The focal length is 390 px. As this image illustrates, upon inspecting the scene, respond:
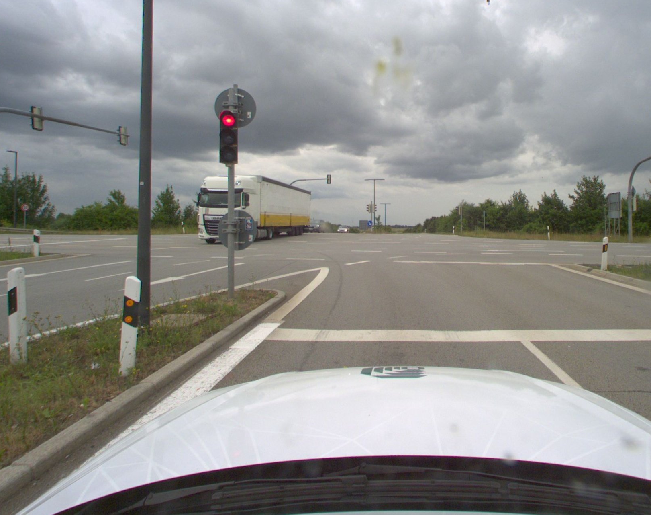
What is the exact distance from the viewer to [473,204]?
47537 millimetres

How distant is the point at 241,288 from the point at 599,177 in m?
43.4

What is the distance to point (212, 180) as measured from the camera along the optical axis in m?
22.9

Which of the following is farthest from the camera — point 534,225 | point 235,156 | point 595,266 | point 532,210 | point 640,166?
point 532,210

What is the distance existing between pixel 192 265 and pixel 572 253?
15845 millimetres

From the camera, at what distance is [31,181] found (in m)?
43.7

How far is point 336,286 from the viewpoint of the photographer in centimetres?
899

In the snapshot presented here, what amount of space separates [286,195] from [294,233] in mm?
3908

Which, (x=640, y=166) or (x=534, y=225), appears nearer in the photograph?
(x=640, y=166)

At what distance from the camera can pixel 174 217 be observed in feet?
153

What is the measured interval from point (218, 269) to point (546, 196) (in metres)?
41.0

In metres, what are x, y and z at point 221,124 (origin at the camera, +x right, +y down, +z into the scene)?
(-1.77, -2.32, 7.01)

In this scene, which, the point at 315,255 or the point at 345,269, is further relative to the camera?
the point at 315,255

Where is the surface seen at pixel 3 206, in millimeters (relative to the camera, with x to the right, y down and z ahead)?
(-30323, -5104, 42755)

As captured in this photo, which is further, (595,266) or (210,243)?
(210,243)

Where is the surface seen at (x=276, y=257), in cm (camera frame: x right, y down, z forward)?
(-176, -5, 1563)

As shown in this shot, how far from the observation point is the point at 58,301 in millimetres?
8451

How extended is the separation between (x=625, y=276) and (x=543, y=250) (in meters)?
9.60

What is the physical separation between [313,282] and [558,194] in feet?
136

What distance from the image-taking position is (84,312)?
7285mm

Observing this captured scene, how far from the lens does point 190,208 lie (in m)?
48.4

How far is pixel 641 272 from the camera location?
29.8ft

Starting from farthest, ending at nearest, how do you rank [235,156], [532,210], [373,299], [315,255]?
1. [532,210]
2. [315,255]
3. [373,299]
4. [235,156]
